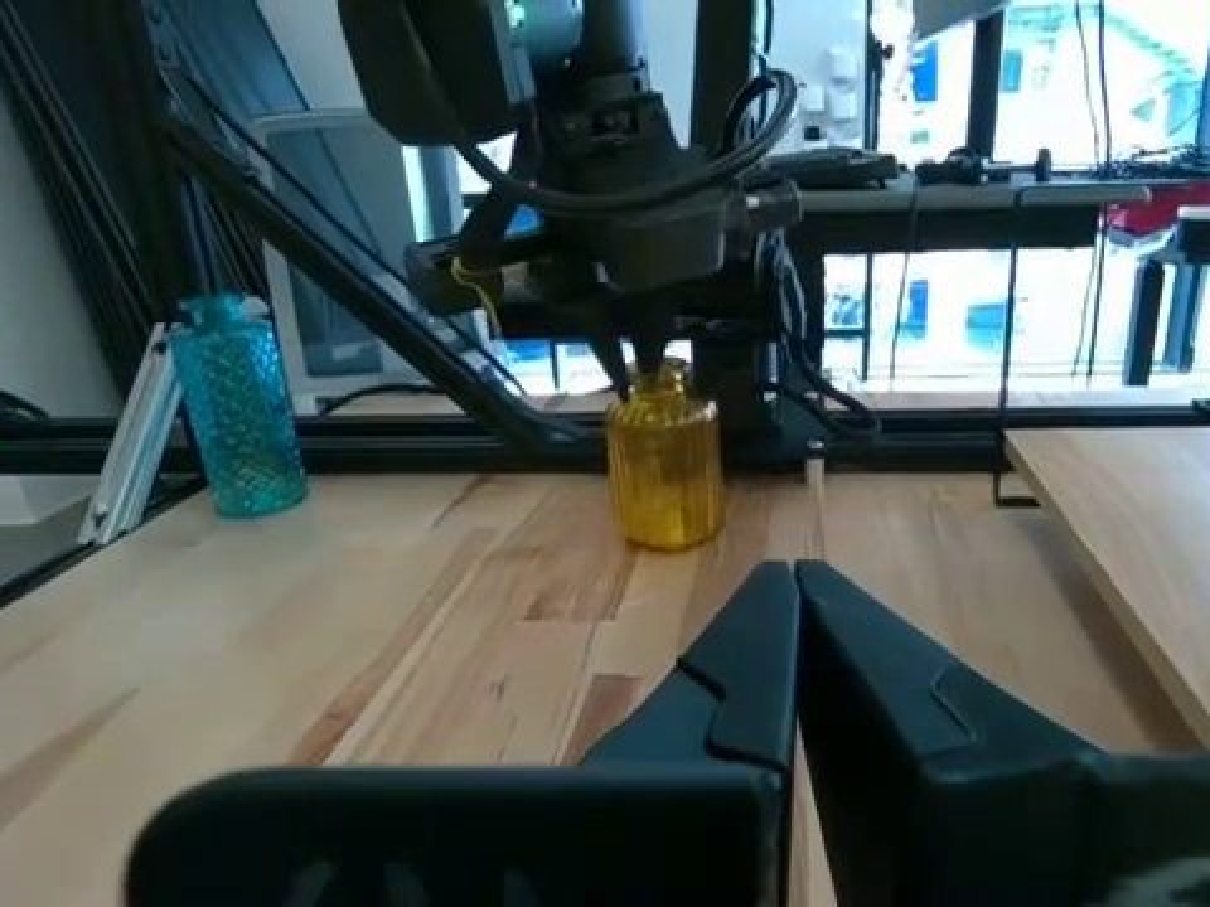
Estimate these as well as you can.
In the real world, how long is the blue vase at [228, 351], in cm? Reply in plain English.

Lengthwise, the blue vase at [228, 351] comes in at around 13.5 cm.

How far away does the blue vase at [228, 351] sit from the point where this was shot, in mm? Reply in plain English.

The blue vase at [228, 351] appears at a camera distance of 486 mm.

